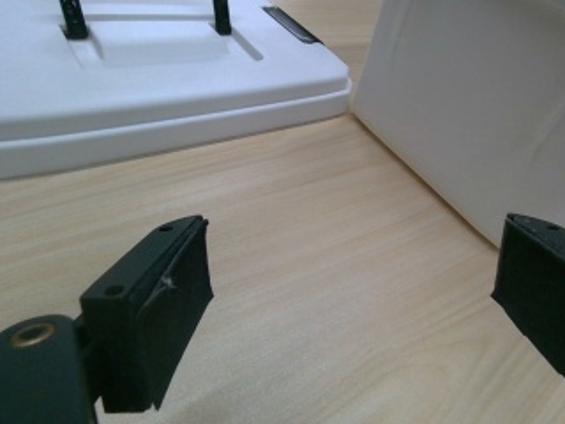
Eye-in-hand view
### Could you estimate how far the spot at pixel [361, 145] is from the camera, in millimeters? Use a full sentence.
The distance from the camera to the spot at pixel [361, 145] is 259 millimeters.

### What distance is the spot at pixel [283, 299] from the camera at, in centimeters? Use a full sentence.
The spot at pixel [283, 299] has a depth from the camera of 17.0 centimeters.

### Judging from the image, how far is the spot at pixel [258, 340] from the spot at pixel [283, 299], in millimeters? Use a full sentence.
In the real scene, the spot at pixel [258, 340] and the spot at pixel [283, 299] are separated by 22 millimeters, point to point.

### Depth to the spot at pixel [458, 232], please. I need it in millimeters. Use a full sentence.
The spot at pixel [458, 232] lies at roughly 218 millimeters from the camera.

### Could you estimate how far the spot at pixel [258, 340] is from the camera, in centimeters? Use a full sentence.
The distance from the camera to the spot at pixel [258, 340] is 15.5 centimeters.

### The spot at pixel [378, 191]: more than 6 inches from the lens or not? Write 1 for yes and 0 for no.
1

